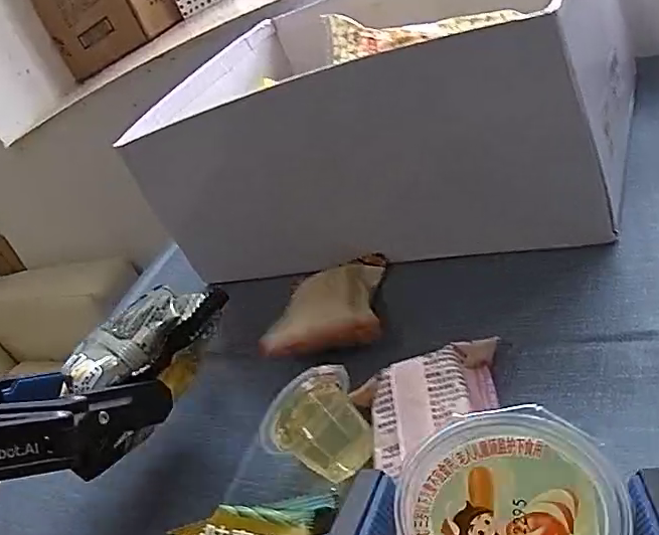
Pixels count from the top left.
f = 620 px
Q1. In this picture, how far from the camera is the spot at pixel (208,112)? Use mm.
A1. Along the camera's viewing axis, the spot at pixel (208,112) is 328 mm out.

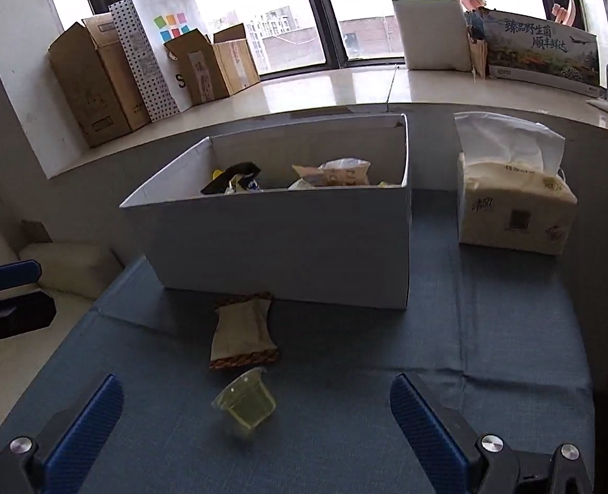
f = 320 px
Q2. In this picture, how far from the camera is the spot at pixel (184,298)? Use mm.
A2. Along the camera's viewing axis, the spot at pixel (184,298) is 349 mm out.

